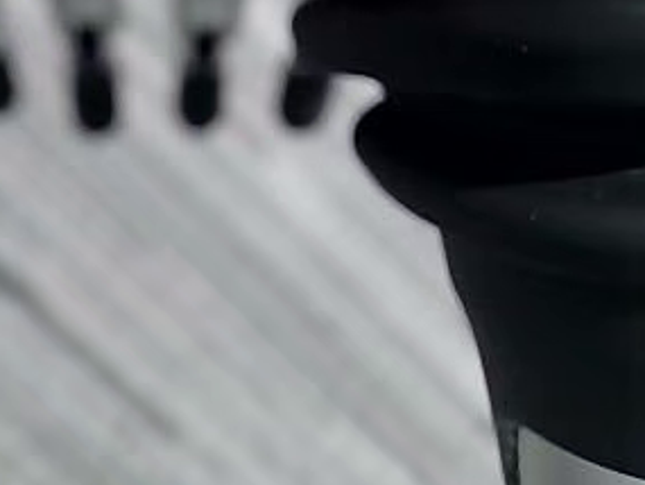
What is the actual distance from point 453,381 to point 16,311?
278 millimetres

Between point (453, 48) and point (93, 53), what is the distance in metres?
0.109

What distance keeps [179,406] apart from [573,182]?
0.289m

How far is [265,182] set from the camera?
420mm

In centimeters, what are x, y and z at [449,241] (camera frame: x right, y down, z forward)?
(1.5, 0.0, 9.3)

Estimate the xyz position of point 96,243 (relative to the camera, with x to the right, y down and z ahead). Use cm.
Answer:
(-11.1, 0.1, 33.5)

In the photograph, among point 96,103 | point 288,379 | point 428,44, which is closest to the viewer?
point 428,44

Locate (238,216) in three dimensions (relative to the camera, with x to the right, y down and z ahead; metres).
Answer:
(-0.047, -0.015, 0.399)

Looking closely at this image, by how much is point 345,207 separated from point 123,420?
0.204 meters

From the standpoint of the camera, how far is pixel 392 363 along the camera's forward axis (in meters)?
0.438

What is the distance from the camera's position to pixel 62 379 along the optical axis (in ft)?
0.990

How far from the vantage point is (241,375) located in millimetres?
366

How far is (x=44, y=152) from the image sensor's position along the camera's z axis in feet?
1.091

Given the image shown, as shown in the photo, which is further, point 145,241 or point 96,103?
point 145,241

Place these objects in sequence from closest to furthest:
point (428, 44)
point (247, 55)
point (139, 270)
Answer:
point (428, 44) < point (139, 270) < point (247, 55)

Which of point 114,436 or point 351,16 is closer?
point 351,16

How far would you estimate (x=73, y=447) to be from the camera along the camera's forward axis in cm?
29.5

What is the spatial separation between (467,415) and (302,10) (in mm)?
410

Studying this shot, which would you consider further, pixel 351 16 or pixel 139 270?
pixel 139 270

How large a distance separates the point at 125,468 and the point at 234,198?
6.39 inches

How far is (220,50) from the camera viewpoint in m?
0.170

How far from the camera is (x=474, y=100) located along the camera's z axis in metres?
0.079

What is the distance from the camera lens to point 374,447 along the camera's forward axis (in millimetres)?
406
